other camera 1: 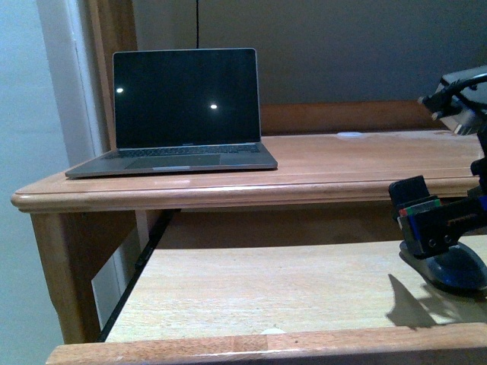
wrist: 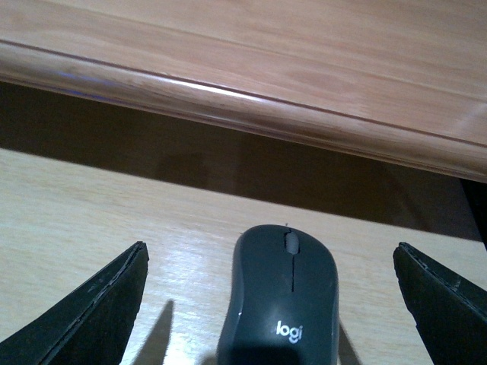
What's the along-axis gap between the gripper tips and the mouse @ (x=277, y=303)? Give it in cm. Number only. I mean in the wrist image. 0.9
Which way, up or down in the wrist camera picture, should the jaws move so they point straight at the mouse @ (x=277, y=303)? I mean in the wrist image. down
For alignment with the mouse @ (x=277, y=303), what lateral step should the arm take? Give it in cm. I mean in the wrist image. 0.6 right
